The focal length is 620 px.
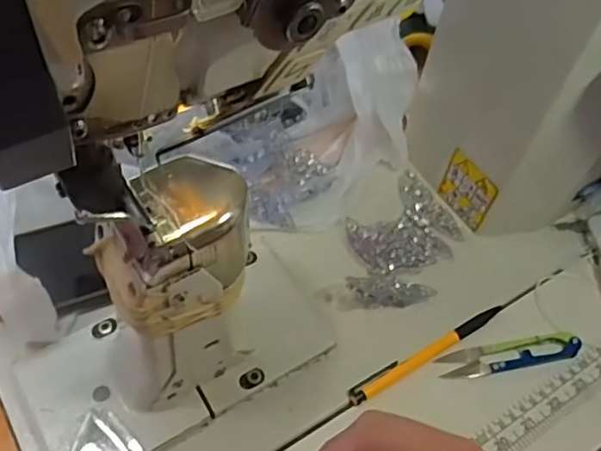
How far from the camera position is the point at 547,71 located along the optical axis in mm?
402

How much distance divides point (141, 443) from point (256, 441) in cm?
7.4

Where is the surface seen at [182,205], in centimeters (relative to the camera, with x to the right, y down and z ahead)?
(-5.5, -0.9, 29.1)

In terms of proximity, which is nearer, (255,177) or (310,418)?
(310,418)

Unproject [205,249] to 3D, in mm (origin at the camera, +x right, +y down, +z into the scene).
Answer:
(-45, 11, 295)

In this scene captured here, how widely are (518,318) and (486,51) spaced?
199 mm

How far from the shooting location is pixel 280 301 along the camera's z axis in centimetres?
46.6

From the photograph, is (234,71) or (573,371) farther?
(573,371)

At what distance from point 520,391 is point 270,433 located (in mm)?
177

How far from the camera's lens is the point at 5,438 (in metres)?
0.397

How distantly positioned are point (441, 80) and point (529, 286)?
177 mm

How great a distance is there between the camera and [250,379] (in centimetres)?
42.0

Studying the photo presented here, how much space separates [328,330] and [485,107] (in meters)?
0.199

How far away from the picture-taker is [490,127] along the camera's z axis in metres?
0.454

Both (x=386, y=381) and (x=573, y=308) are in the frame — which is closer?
(x=386, y=381)

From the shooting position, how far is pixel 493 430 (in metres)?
0.416

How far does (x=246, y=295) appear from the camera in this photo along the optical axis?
18.14 inches

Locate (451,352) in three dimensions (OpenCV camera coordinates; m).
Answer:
(0.109, 0.092, 0.449)

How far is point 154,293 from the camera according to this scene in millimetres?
294

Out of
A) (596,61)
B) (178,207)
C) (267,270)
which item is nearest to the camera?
(178,207)

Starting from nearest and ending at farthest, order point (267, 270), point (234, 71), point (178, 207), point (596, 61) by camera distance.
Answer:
point (234, 71) → point (178, 207) → point (596, 61) → point (267, 270)

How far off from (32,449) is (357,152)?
0.333 m

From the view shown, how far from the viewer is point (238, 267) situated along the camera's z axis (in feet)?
1.097
